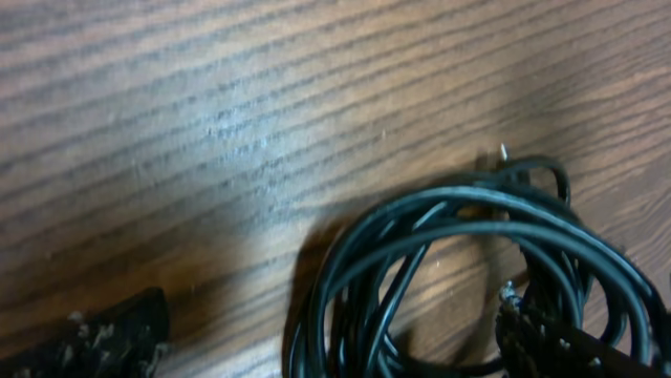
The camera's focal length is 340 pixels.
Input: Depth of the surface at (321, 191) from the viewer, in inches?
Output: around 4.7 inches
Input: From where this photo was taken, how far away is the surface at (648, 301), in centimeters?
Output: around 9.9 centimeters
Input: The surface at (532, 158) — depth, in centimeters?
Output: around 16.0 centimeters
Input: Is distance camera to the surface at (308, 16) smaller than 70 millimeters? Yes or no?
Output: no
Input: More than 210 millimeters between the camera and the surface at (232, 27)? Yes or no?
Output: no
